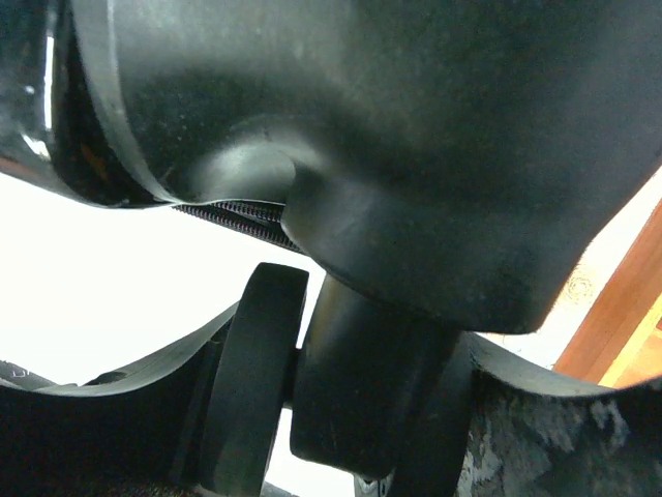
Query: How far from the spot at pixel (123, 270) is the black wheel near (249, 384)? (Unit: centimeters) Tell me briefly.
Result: approx 27.8cm
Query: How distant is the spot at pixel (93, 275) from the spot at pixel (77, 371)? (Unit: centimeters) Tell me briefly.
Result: I get 9.3cm.
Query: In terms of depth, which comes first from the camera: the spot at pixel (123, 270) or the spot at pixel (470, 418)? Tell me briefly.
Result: The spot at pixel (470, 418), I think.
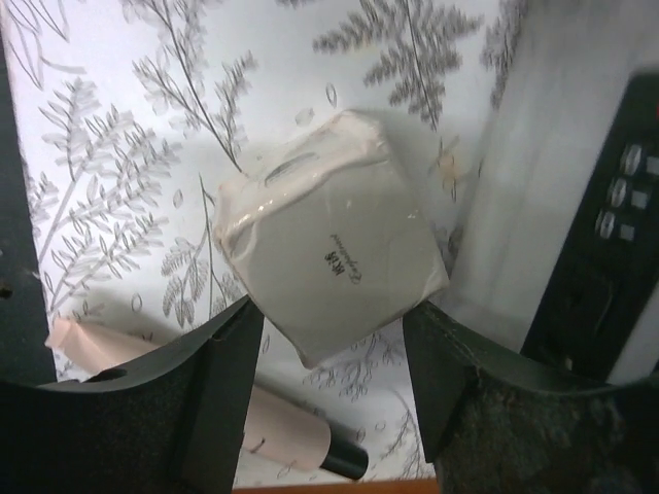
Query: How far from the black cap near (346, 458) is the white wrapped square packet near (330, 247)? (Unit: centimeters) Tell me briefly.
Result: approx 12.9cm
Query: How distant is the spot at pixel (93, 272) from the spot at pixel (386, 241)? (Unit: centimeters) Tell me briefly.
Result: I get 11.3cm.
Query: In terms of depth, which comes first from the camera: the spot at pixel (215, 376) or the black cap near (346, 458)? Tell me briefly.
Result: The spot at pixel (215, 376), I think.
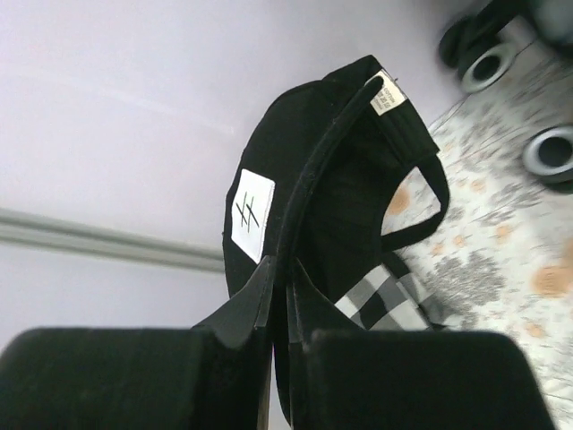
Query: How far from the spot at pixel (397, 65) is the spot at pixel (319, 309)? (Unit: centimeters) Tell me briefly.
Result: approx 36.1cm
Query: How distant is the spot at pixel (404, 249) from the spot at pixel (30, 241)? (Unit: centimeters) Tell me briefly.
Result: I get 45.3cm.
